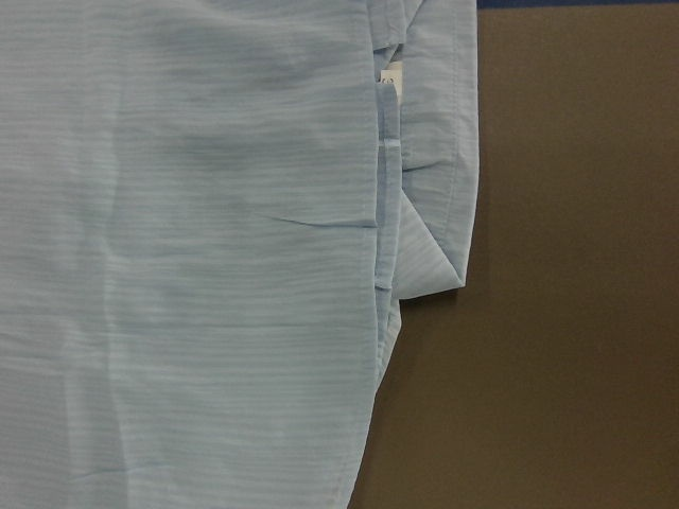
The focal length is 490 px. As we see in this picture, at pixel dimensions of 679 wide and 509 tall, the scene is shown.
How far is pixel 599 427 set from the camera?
0.815ft

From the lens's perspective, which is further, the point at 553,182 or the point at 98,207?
the point at 98,207

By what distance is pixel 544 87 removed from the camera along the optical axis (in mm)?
262

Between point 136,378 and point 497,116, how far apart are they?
9.73 inches

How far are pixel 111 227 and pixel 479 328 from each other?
0.707ft

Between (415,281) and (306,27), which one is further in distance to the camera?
(306,27)

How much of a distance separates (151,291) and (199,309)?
0.100 feet

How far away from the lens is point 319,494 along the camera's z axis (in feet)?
0.858

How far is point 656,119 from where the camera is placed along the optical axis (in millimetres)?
254

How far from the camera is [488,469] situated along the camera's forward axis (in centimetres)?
25.4

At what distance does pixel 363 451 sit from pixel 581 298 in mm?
140

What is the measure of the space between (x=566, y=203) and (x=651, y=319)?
7.3 cm

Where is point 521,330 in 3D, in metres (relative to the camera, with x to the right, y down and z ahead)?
(0.094, 0.040, 0.256)

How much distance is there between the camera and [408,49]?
0.891ft

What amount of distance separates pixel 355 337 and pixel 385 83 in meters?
0.141

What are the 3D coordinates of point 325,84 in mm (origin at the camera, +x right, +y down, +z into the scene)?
(-9, -95, 276)

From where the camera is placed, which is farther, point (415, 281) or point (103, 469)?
point (103, 469)

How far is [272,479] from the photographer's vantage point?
10.46 inches

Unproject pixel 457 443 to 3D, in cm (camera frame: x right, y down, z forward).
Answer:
(6.1, 10.0, 25.7)

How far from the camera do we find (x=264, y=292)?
0.273 metres

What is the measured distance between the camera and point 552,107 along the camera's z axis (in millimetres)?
261
